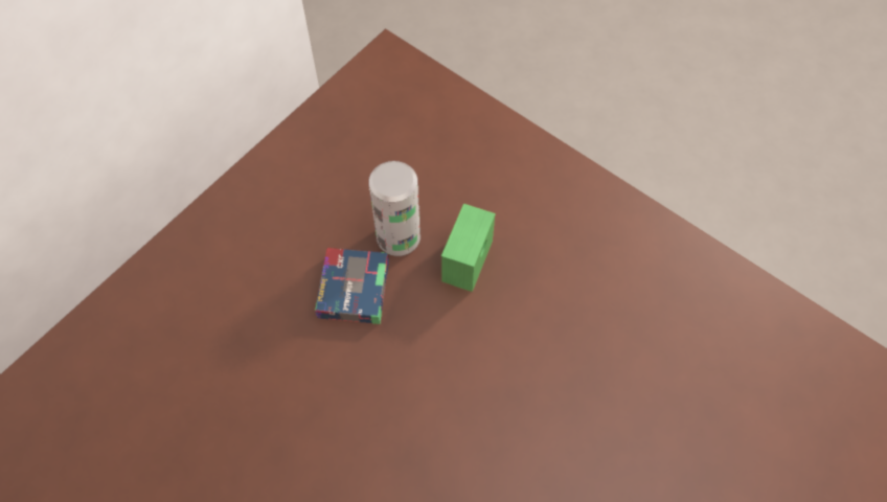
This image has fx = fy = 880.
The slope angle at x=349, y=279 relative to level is 0°.
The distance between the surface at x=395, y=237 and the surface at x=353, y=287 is 0.076 m.
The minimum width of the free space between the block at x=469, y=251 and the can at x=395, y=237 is 0.044 m.
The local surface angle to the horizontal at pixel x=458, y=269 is 90°.
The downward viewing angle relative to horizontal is 62°.
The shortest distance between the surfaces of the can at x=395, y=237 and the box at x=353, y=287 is 0.007 m.
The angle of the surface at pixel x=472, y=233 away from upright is 90°.
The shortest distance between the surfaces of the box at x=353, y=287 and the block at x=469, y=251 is 0.066 m.
